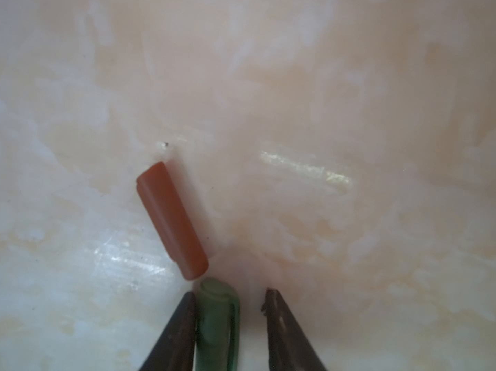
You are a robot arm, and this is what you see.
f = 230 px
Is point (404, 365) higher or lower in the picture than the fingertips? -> lower
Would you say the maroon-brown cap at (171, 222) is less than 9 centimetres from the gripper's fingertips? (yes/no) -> yes
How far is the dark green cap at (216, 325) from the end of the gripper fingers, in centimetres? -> 0.8 centimetres
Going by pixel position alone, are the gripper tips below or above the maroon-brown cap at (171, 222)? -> below
